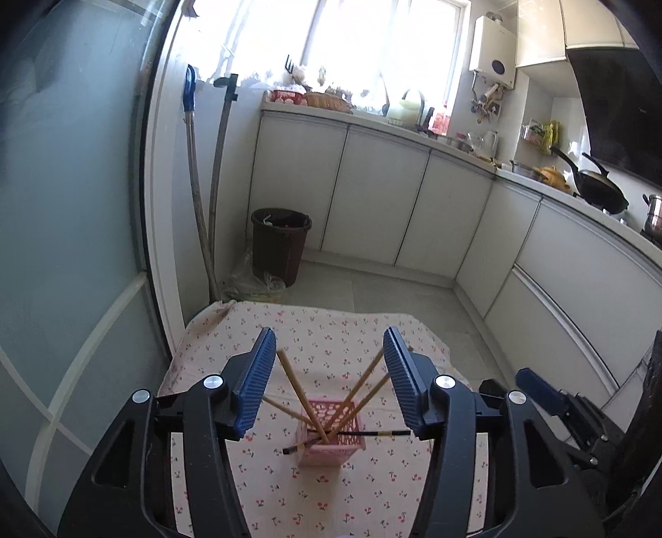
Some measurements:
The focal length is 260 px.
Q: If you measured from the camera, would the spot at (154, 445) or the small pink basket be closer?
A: spot at (154, 445)
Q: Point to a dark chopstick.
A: (372, 433)
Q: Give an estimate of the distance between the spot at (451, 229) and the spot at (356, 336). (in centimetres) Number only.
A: 95.8
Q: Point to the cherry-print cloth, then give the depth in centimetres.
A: (331, 330), 56.1 cm
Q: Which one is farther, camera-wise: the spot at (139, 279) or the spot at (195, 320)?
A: spot at (195, 320)
